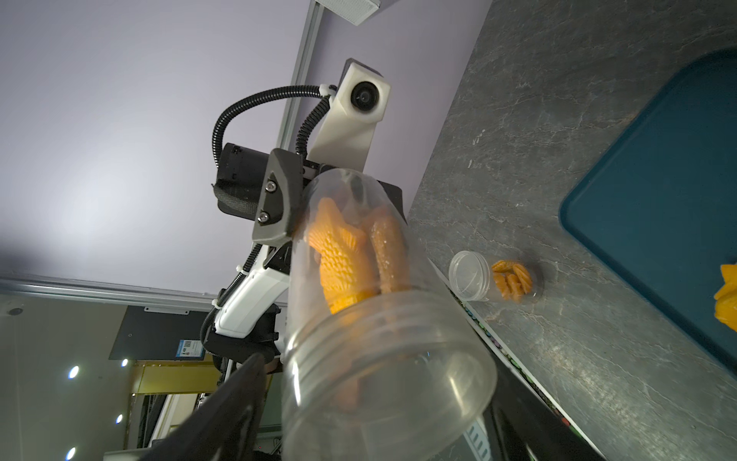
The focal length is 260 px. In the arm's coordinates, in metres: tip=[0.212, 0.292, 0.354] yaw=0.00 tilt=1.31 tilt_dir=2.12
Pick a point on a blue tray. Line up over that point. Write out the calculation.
Blue tray: pixel (651, 208)
Where the gripper would land: (372, 371)
Offset right in the picture ≈ 0.018 m
Offset up in the picture ≈ 0.155 m
Picture right, in the arm's axes = (cos(yaw), sin(yaw)) = (cos(0.00), sin(0.00)) = (1.000, 0.000)
Picture up, in the arm's axes = (-sin(yaw), cos(yaw)) = (0.000, 1.000)
Move = offset right × picture right + offset up × picture up = 0.018 × (1.000, 0.000) + 0.155 × (0.000, 1.000) = (0.018, 0.155) m
Target = tip + move = (0.212, 0.292) + (0.018, 0.155) = (0.230, 0.447) m
Length of the move = √(0.018² + 0.155²) = 0.156 m
Lined up before moving (within 0.02 m)? 0.156 ≥ 0.02, so no
